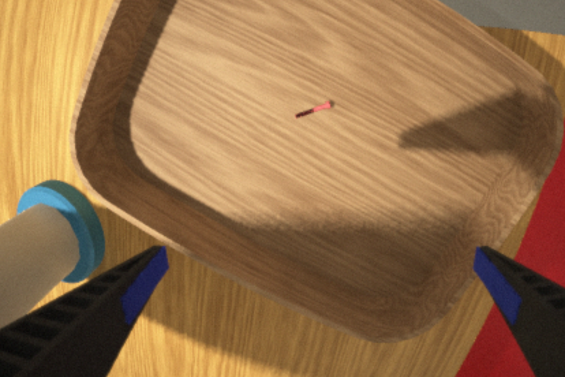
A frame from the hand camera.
fingertip approach offset of the bolt at 314,109 - 13.5 centimeters
the bolt at 314,109 vertical alignment error from the gripper's centerline, hand camera - Up by 3.2 centimeters
TCP-closest the spot at 328,347 or the spot at 148,220 - The spot at 148,220
finger-to-tray at 324,182 gap - 14.2 centimeters
lateral gap from the jaws to the bolt at 314,109 - Left by 0.4 centimeters
